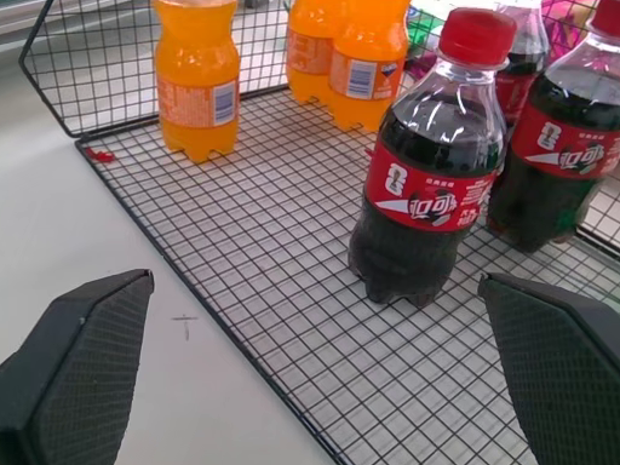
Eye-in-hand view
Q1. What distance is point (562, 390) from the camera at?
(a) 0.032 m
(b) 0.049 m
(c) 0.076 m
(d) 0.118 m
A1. (c)

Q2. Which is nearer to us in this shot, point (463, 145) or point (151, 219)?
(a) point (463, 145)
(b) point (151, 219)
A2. (a)

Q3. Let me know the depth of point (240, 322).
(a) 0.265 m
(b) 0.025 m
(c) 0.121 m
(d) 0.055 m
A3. (a)

